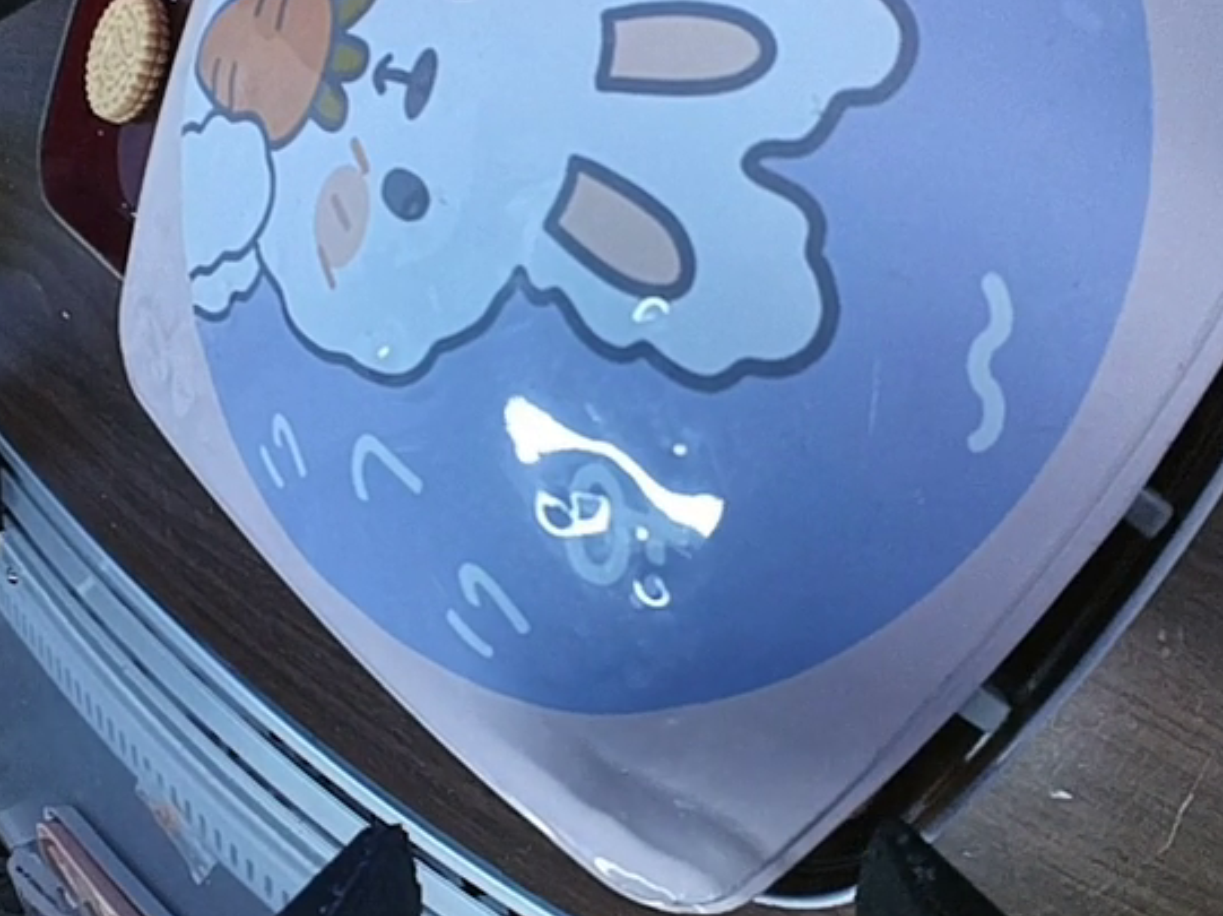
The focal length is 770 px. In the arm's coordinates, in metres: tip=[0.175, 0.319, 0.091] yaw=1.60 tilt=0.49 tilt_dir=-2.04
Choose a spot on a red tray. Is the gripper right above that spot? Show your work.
Red tray: at (96, 161)
Going straight down, the gripper lands at: (785, 644)
Error right in the image ≈ -0.241 m
Error up in the image ≈ 0.140 m
Image right, in the arm's axes = (cos(yaw), sin(yaw)) = (cos(1.60), sin(1.60)) = (-0.029, 1.000)
Image up, in the arm's axes = (-sin(yaw), cos(yaw)) = (-1.000, -0.029)
Move = error right · image right + error up · image up = -0.241 · (-0.029, 1.000) + 0.140 · (-1.000, -0.029) = (-0.133, -0.245) m
Target = tip + move = (0.175, 0.319) + (-0.133, -0.245) = (0.042, 0.074) m
Length of the move = √((-0.133)² + (-0.245)²) = 0.279 m
Lined up (within 0.02 m)? 0.279 ≥ 0.02, so no
